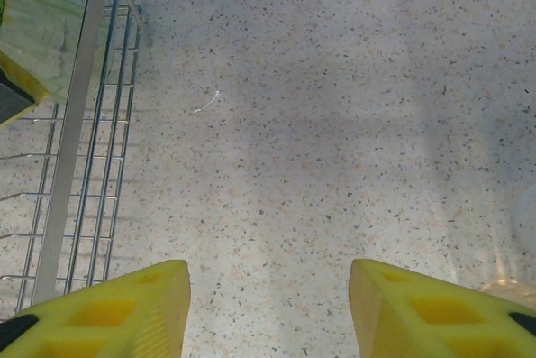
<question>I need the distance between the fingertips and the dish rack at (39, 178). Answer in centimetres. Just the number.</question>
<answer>28.7</answer>
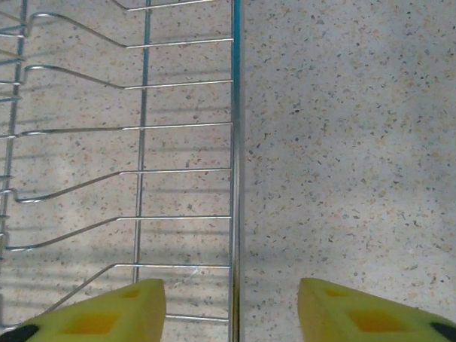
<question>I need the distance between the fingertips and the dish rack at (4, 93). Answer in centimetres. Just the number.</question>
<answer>29.0</answer>
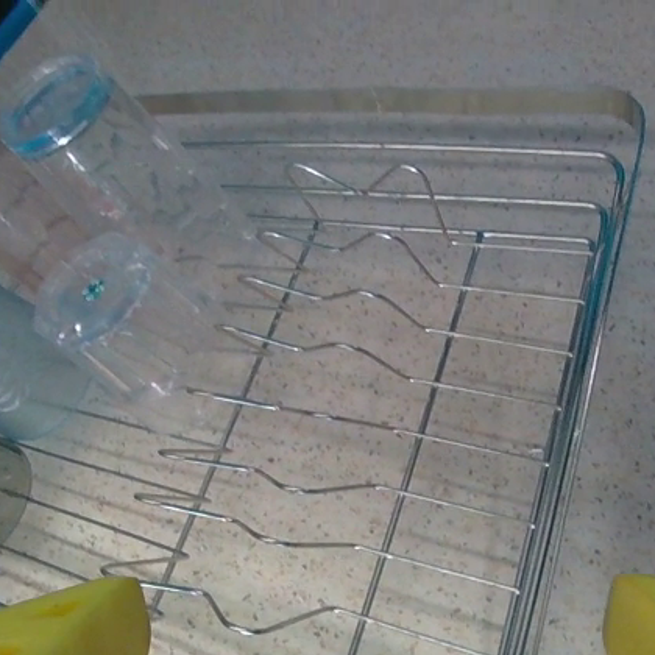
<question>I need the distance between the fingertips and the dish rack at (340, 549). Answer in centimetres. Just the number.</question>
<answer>23.6</answer>
